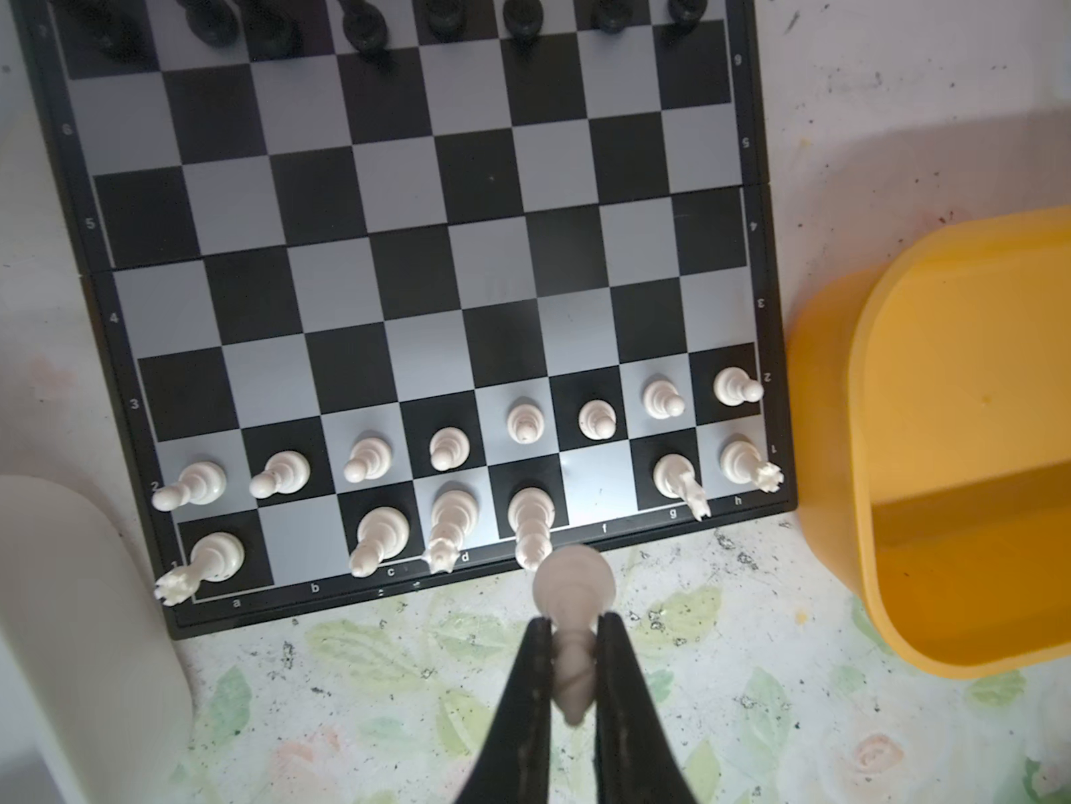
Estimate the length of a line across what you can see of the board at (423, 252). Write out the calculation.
Real size ≈ 28.0 cm
Opposite edges: (92, 320), (766, 183)
Size in pixels = √((766 − 92)² + (320 − 183)²) = 688 px
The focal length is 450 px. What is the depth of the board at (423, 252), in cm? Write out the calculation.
Depth = focal length × real size ÷ size in pixels = 450 × 28.0 ÷ 688 = 18.3 cm
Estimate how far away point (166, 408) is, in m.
0.180
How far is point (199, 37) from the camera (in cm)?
16.8
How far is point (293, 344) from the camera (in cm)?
18.3
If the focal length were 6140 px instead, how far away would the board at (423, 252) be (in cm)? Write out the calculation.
Depth = focal length × real size ÷ size in pixels = 6140 × 28.0 ÷ 688 = 249.9 cm
